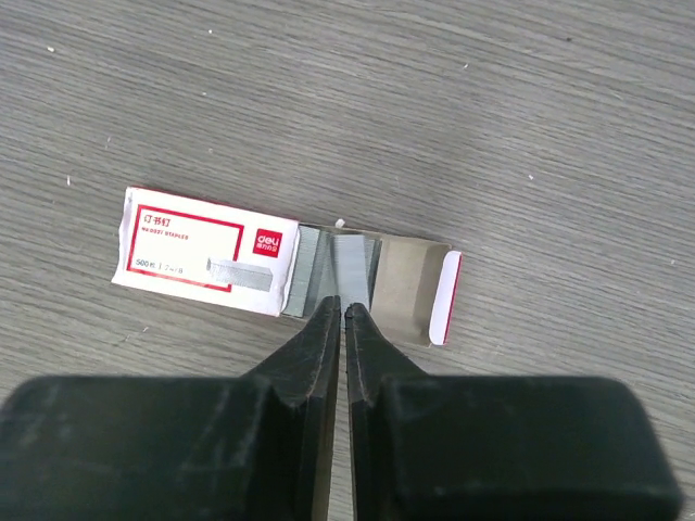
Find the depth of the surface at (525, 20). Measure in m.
0.174 m
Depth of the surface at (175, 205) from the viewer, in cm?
16.4 cm
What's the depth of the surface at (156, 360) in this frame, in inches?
7.0 in
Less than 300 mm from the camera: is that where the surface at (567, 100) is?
yes
